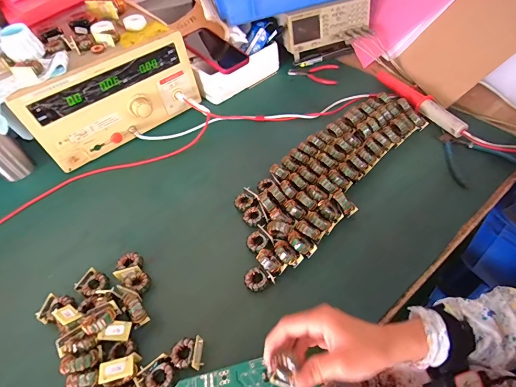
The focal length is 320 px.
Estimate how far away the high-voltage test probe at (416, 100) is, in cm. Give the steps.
Edge pixels: (378, 71), (462, 132)
Actual size: about 21.4 cm
Size in pixels = sqrt((462 - 378)^2 + (132 - 71)^2) = 104 px
Distance = focal length * actual size / size in pixels = 320 * 21.4 / 104 = 65.8 cm
